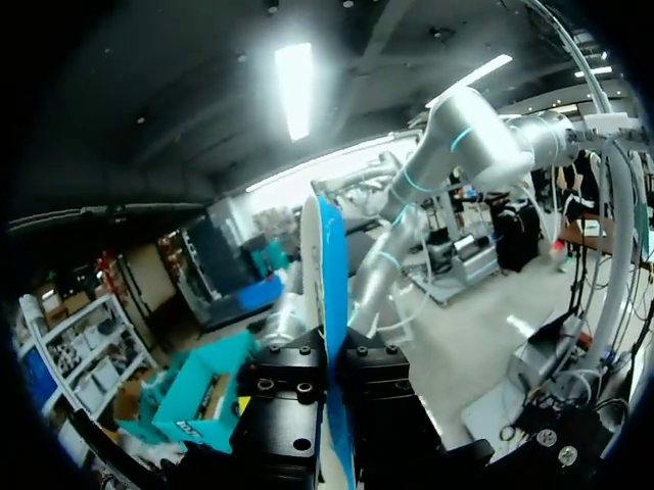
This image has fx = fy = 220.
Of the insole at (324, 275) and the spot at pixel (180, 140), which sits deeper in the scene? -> the spot at pixel (180, 140)
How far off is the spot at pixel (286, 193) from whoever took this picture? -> approximately 5.26 metres
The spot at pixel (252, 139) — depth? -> approximately 3.54 metres
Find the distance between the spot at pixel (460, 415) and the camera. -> approximately 0.68 metres
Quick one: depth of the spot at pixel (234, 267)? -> approximately 1.70 metres
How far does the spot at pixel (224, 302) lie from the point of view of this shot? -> approximately 1.55 metres
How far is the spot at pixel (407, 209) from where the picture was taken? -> approximately 0.48 metres
